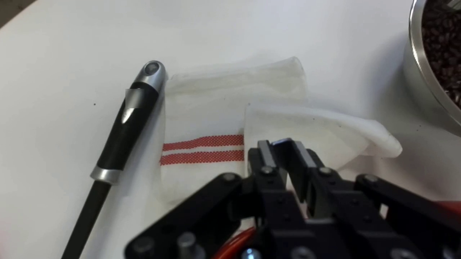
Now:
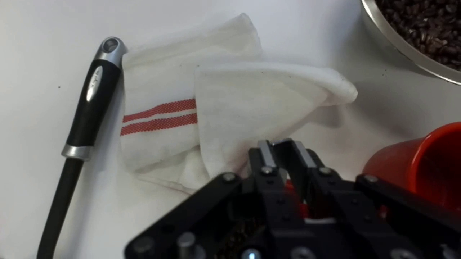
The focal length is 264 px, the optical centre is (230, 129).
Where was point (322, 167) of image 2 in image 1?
on the gripper
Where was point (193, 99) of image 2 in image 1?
[238, 135]
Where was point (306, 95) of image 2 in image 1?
[351, 144]
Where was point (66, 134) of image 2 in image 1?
[97, 155]
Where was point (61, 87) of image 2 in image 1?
[95, 104]
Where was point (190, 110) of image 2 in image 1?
[234, 147]
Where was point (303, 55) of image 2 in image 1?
[341, 102]
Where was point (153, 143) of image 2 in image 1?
[193, 177]
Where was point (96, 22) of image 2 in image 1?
[139, 43]
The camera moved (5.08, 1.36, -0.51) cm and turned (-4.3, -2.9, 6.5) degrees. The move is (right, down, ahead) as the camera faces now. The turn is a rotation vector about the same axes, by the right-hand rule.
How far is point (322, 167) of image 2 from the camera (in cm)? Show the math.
Same point in image 1: it moves with the camera, so can't triangulate
Estimated depth ≈ 13.6 cm
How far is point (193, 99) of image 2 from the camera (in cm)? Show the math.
Same point in image 1: (238, 135)
Lens distortion: small
Corrected for the turn = (238, 135) rotated by (4.3, 2.9, -6.5) degrees = (251, 113)
Shift in x = 251 - 193 = 58 px
Pixels from centre = 251 - 230 = 21 px
Depth = (focal length · move right - pixels from centre · move ahead) / shift = (264 · 5.08 - 21 · (-0.51)) / 58 = (1341.12 - (-10.71)) / 58 = 1351.83 / 58 = 23.3 cm
